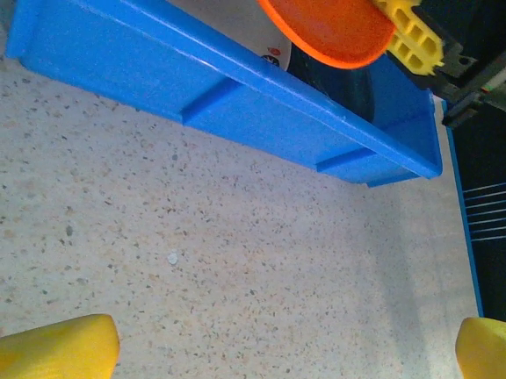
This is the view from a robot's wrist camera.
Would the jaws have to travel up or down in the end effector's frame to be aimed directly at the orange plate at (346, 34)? It's up.
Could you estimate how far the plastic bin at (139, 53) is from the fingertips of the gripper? Something like 14.9 centimetres.
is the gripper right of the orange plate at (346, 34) no
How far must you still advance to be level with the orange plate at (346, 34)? 14.2 centimetres forward.
